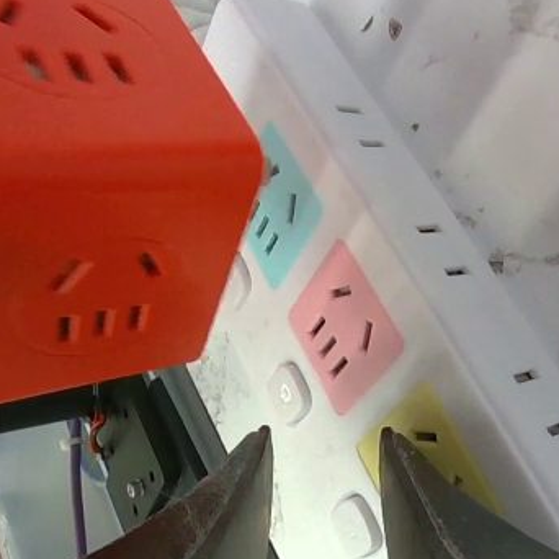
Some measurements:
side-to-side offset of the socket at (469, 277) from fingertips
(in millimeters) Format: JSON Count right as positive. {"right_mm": 33}
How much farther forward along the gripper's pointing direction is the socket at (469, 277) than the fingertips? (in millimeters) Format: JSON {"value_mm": 29}
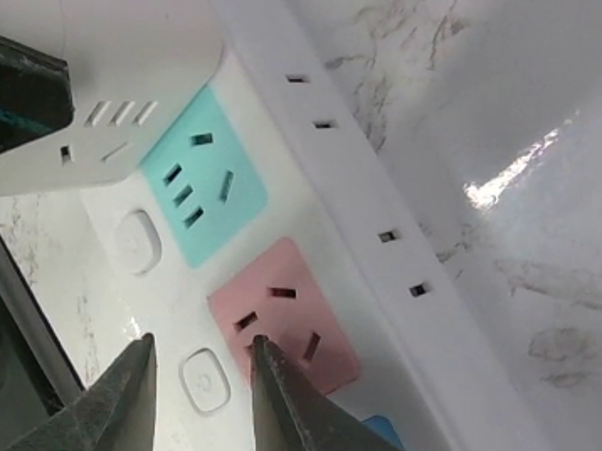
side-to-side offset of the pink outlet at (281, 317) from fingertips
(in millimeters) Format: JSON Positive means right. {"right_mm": 17}
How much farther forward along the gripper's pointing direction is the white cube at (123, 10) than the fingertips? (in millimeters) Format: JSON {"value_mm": 37}
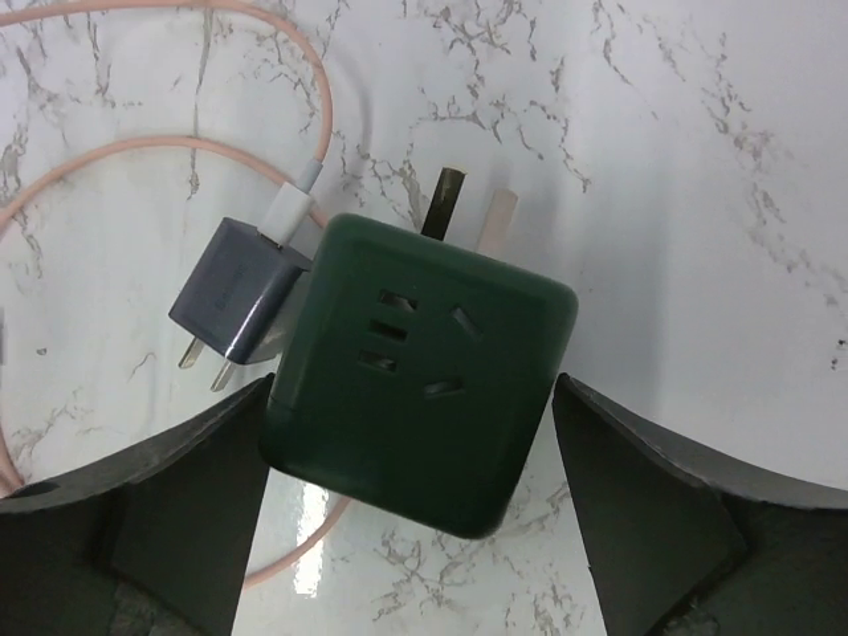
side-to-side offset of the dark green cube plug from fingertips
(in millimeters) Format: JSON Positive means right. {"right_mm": 1}
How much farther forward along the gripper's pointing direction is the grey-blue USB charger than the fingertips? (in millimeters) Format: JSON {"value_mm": 17}
